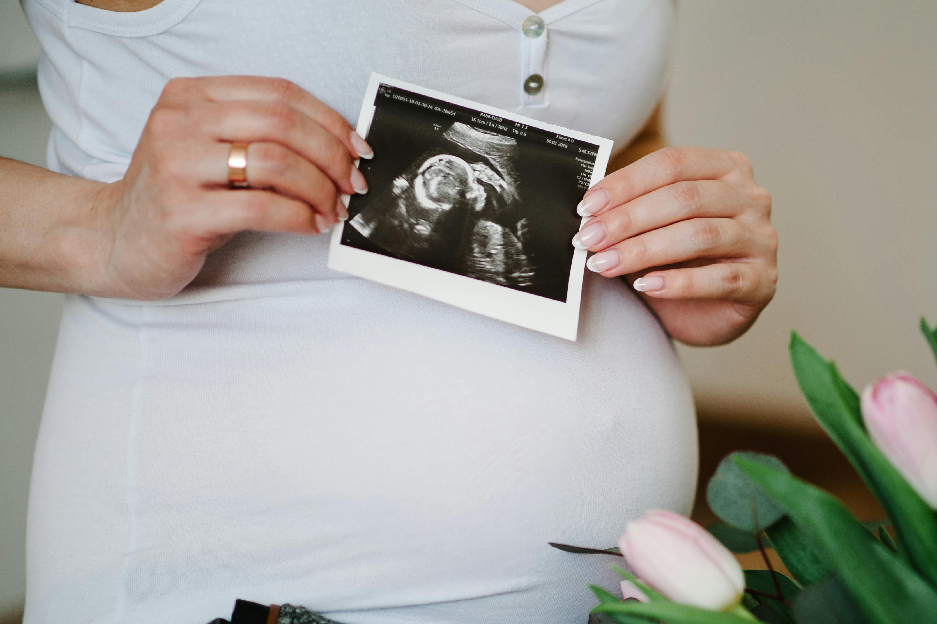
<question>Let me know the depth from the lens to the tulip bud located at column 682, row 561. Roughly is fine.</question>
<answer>The camera is 21 centimeters from the tulip bud located at column 682, row 561.</answer>
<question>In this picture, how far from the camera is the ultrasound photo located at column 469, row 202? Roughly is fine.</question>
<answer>34 centimeters from the camera.</answer>
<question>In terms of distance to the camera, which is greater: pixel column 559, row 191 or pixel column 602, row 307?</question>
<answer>My answer is pixel column 602, row 307.</answer>
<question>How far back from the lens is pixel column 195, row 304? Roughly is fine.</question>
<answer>Maybe 36 centimeters.</answer>
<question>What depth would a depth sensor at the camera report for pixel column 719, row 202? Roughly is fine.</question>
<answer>Its depth is about 36 centimeters.</answer>
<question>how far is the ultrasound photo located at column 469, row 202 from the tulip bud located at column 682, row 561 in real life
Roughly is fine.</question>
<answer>20 centimeters or so.</answer>
